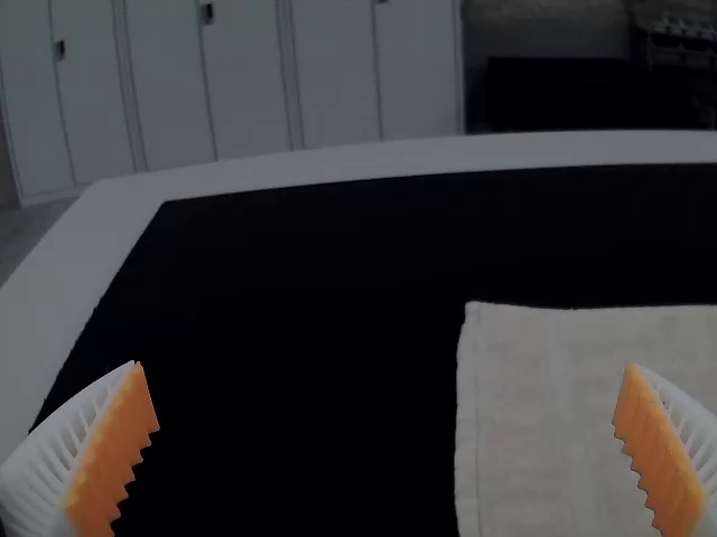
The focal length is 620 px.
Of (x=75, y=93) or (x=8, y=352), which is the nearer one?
(x=8, y=352)

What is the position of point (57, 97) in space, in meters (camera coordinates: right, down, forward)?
(-2.150, -1.174, 3.260)

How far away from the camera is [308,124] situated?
3551 mm

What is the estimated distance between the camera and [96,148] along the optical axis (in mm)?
3473

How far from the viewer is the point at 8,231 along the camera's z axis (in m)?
3.172

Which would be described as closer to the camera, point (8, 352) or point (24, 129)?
point (8, 352)

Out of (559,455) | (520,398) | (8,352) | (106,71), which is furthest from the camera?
(106,71)

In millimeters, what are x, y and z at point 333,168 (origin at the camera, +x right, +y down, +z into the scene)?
(-94, -181, 989)

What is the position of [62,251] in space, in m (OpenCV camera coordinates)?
(-0.469, -0.041, 0.764)

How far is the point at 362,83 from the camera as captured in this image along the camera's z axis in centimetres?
344.6

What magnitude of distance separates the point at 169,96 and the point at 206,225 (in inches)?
118.65

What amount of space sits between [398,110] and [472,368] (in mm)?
3268

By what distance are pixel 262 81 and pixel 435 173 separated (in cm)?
281.9

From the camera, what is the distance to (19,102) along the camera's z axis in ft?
10.576

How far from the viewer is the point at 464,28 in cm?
375.8

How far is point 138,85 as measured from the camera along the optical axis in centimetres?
330.8

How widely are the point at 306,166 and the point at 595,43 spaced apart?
3.584 m

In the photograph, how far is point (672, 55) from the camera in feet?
11.729

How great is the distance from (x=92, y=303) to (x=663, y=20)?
4.039m

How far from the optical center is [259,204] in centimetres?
81.7

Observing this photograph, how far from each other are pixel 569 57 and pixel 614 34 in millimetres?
417

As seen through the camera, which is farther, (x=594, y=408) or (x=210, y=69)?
(x=210, y=69)

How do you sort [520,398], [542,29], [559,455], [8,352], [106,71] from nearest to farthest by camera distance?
[559,455] → [520,398] → [8,352] → [106,71] → [542,29]
